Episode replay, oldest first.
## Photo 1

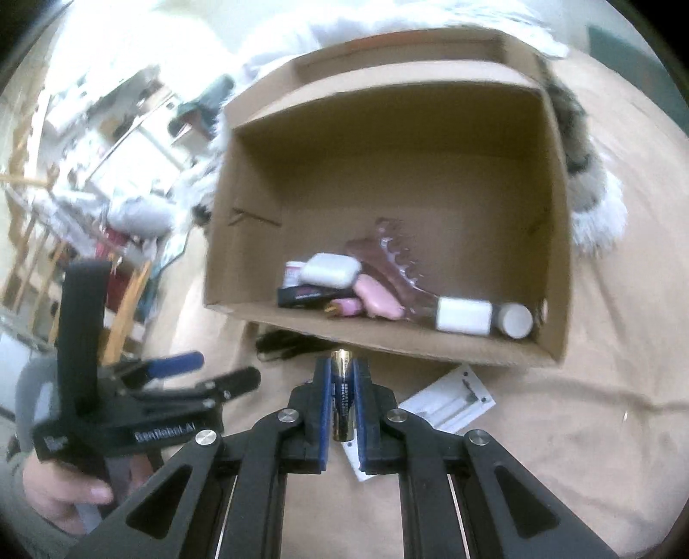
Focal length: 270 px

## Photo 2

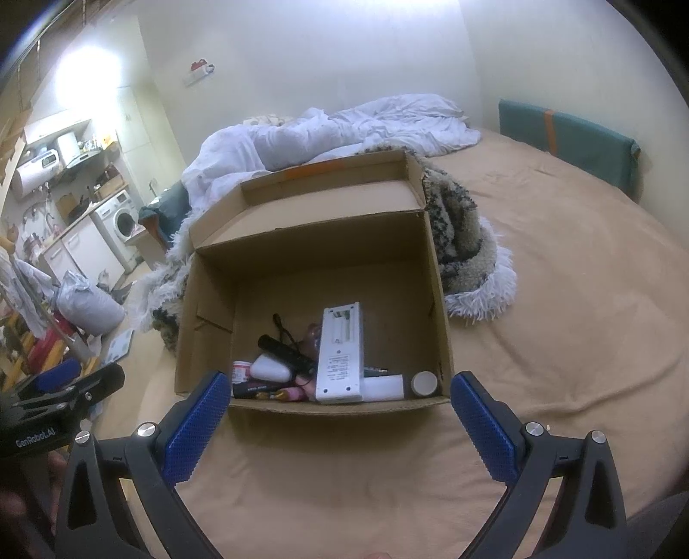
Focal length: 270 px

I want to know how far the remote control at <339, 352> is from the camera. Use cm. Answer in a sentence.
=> That's 27.1 centimetres.
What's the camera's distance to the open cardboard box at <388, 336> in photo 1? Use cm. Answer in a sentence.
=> The open cardboard box at <388, 336> in photo 1 sits about 17.9 centimetres away.
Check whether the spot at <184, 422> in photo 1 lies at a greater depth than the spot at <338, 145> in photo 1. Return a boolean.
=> False
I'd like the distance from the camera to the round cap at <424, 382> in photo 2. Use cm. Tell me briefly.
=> Approximately 24.2 centimetres.
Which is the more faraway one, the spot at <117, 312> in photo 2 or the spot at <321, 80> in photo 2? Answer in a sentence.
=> That would be the spot at <117, 312> in photo 2.
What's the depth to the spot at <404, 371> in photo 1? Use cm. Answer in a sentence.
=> That's 21.5 centimetres.
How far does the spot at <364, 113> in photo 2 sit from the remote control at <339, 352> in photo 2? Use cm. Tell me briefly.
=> Close to 156.6 centimetres.
